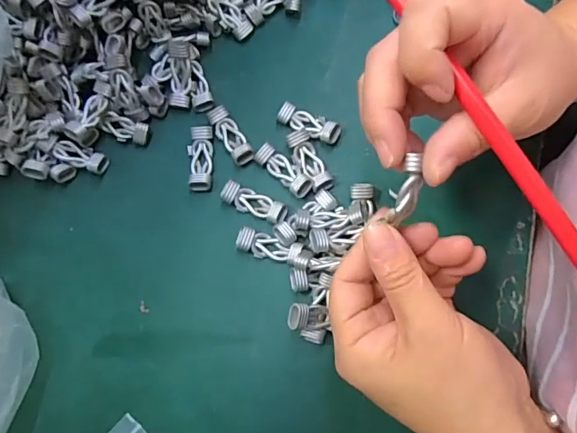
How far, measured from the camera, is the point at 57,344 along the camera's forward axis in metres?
0.31

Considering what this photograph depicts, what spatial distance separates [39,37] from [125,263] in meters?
0.17

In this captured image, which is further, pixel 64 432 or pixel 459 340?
pixel 64 432

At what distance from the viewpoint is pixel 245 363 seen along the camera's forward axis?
0.964 ft

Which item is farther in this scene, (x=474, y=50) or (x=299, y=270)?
(x=299, y=270)

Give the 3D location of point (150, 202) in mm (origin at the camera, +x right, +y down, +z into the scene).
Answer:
(-94, -10, 327)

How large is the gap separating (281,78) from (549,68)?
19.0cm

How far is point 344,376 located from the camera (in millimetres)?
216

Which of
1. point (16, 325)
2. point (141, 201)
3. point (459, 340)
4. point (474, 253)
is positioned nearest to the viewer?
point (459, 340)

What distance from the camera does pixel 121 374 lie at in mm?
300

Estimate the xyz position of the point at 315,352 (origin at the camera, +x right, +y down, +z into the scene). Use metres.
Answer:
(0.017, 0.084, 0.290)

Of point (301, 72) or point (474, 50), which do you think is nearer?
point (474, 50)

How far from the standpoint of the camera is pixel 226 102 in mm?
336

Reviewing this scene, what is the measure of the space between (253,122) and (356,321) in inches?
6.78

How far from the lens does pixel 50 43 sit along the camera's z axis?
329 mm

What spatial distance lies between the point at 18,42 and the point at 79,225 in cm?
13.1

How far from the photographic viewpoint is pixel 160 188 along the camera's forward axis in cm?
32.8

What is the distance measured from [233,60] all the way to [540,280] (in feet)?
0.85

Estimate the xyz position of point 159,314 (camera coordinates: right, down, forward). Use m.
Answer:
(-0.083, 0.063, 0.309)

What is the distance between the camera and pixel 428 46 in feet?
0.58

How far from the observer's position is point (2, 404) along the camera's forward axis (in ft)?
0.91

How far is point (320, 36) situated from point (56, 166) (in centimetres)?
20.8

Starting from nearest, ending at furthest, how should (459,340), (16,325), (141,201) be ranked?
(459,340) < (16,325) < (141,201)
